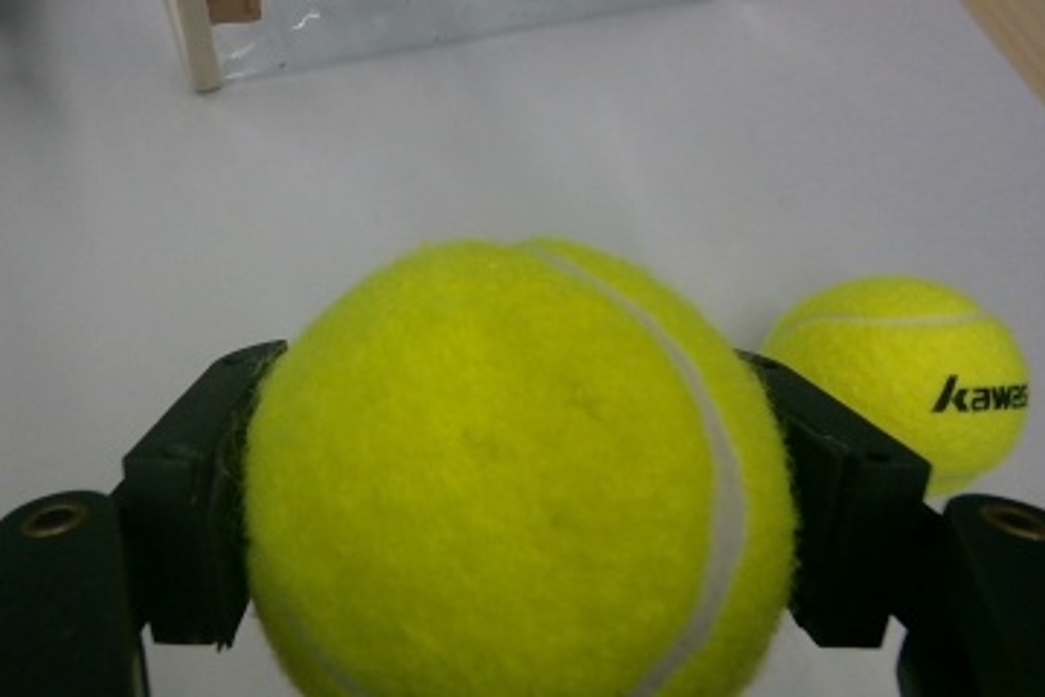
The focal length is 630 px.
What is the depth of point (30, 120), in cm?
23.0
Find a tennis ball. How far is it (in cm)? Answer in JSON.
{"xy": [521, 518], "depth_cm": 6.1}
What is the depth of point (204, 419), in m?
0.076
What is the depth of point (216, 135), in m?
0.235
